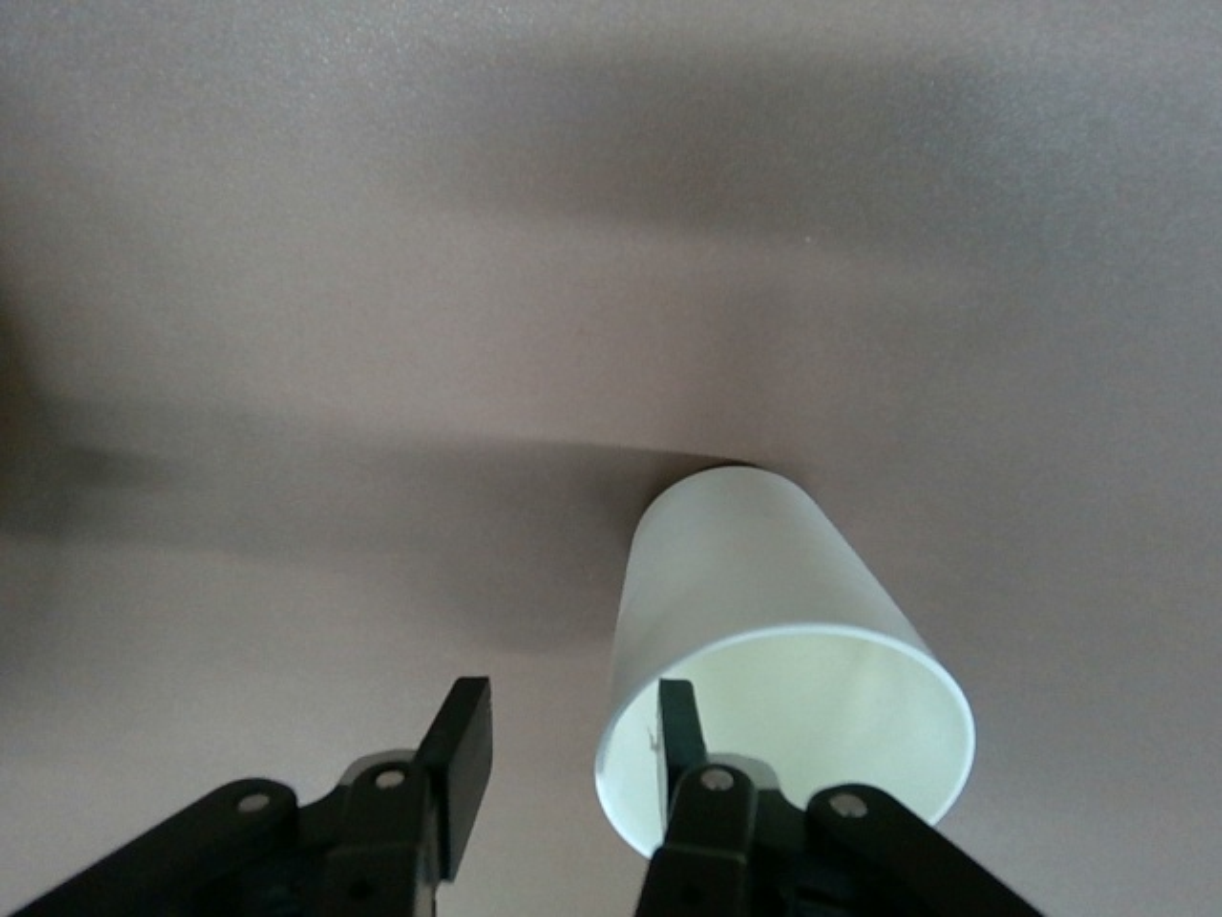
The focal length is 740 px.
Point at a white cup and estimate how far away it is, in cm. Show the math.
Pixel: (749, 602)
Edges: (614, 669), (917, 634)
Size in the image = √((917 - 614)² + (669 - 634)²) = 305 px
Real size ≈ 5.9 cm
Depth = focal length × real size / size in the image = 740 × 5.9 / 305 = 14.3 cm
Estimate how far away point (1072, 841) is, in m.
0.290
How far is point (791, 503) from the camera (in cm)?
19.0
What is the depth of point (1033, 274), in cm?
18.7
